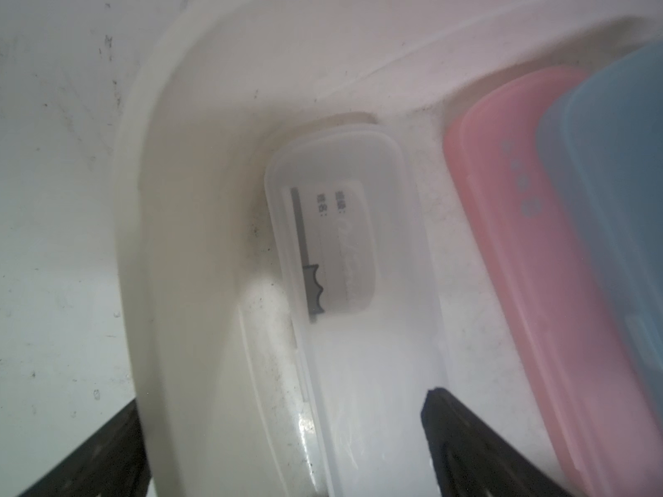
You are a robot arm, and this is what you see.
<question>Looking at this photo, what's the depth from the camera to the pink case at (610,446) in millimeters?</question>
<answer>144</answer>
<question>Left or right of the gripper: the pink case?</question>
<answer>right</answer>
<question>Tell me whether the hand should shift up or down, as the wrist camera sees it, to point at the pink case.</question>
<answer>down</answer>
